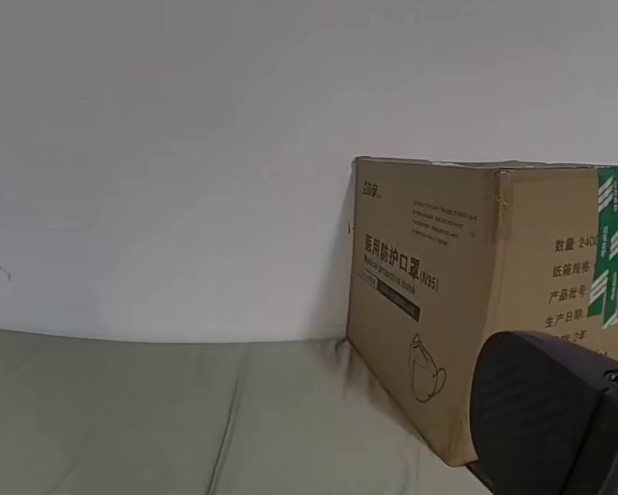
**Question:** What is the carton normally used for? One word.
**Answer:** Storage

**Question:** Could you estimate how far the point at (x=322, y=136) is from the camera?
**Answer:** about 116.8 centimeters

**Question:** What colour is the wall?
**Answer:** The wall is a pale greyish white.

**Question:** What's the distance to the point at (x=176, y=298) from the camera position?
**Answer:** about 115.7 centimeters

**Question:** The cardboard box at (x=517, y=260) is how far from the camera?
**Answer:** about 66.2 centimeters

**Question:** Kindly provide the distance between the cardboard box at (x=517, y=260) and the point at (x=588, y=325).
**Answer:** about 24.0 centimeters

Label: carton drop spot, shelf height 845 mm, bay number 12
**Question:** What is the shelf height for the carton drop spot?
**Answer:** 845 mm

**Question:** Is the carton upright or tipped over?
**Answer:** Upright

